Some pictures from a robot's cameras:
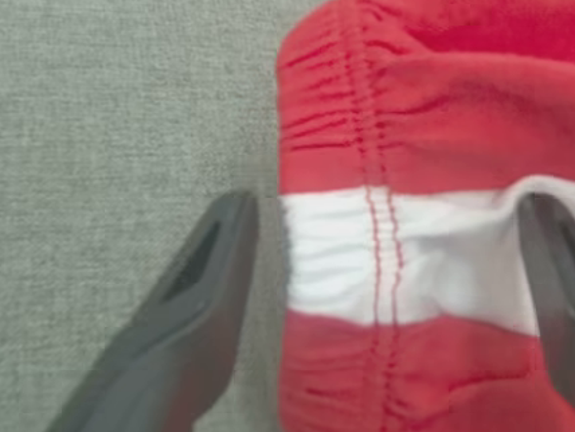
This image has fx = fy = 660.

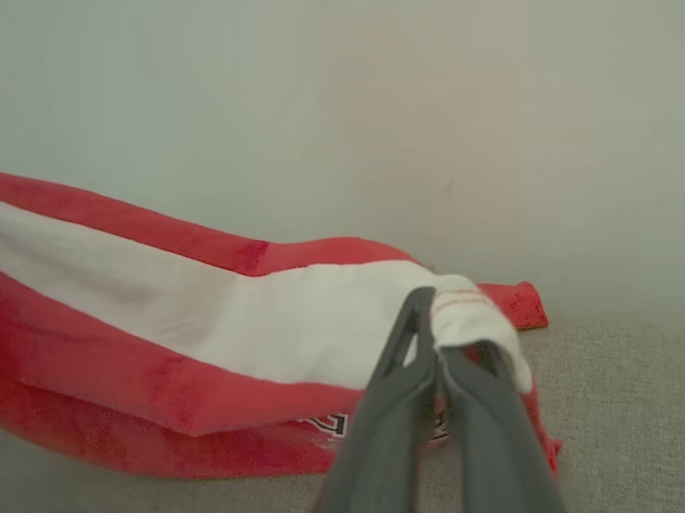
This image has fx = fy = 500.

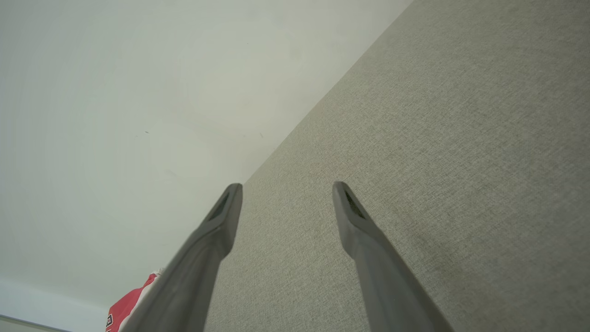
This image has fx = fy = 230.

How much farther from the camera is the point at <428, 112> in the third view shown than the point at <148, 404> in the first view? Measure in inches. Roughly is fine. 5
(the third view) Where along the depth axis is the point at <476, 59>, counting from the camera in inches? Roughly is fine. 7
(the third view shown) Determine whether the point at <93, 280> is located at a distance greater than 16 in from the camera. Yes
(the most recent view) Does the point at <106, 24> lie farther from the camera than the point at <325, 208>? Yes
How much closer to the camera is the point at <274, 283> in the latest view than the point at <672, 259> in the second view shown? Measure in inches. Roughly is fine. 4
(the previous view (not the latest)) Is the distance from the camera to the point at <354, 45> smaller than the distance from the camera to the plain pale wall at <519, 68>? No
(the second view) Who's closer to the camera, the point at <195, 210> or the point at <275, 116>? point at <275, 116>
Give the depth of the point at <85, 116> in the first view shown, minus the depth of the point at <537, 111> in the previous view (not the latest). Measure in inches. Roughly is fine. -8
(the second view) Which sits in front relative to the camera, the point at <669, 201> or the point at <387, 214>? point at <669, 201>
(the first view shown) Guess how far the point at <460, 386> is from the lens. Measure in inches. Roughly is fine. 4
